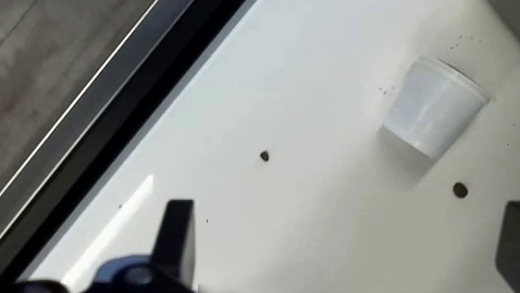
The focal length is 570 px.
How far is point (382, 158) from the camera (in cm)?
34.8
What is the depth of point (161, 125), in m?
0.324
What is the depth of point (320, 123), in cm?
33.8
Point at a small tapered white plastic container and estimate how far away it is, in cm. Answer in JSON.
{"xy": [434, 106], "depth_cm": 30.4}
